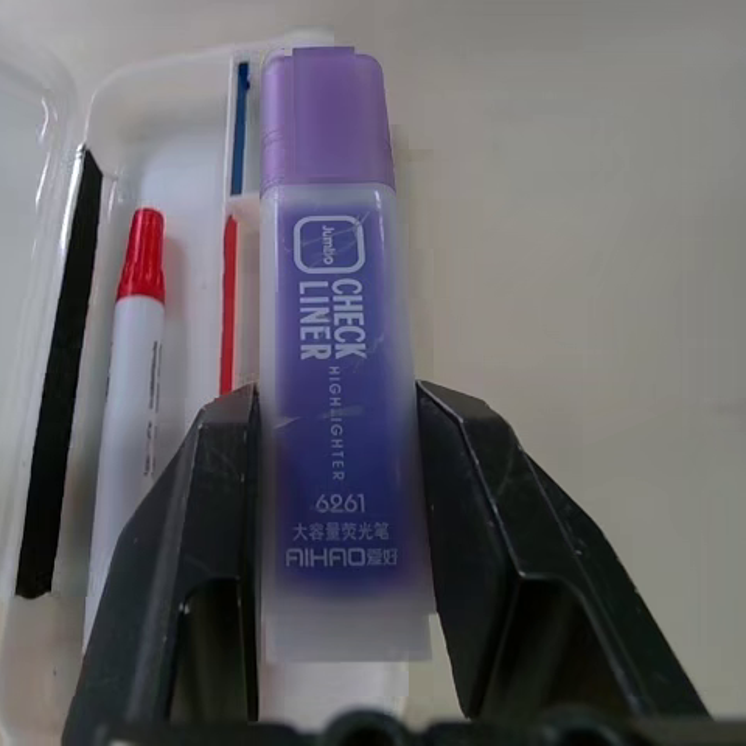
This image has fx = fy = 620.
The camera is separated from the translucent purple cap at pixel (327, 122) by 106mm.
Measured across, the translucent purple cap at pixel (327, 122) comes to 22mm.
